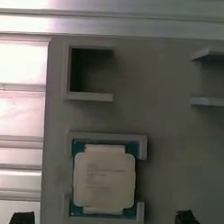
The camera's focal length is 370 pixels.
distance from camera to the cpu near (103,178)? -> approx. 10.4 inches
camera to the spot at (104,23) distance pls -> approx. 10.9 inches
The spot at (190,150) — depth? -> approx. 11.0 inches
How far into the scene is the spot at (109,129), counting from the camera? -> approx. 10.8 inches
Estimate the distance from the camera to the spot at (211,12). -> approx. 11.2 inches
